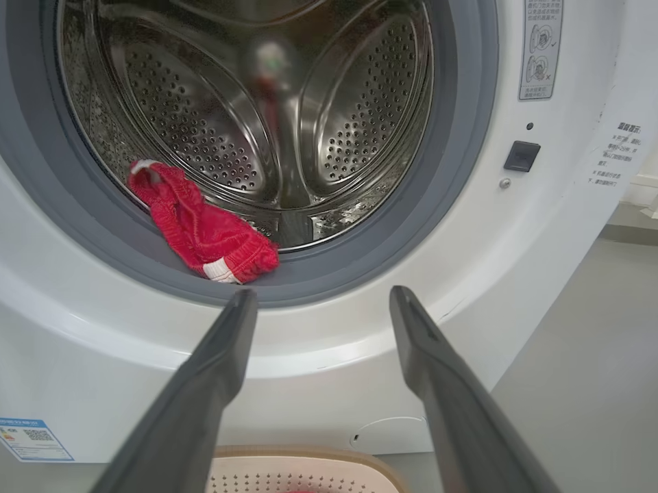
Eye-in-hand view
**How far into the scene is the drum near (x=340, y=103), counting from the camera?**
I'd estimate 55.7 centimeters.

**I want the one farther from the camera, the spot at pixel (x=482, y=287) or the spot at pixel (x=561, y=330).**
The spot at pixel (x=561, y=330) is further away.

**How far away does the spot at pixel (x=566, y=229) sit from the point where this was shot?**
The spot at pixel (x=566, y=229) sits about 27.3 centimeters away.

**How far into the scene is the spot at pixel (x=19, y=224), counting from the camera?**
24.7 centimeters from the camera.

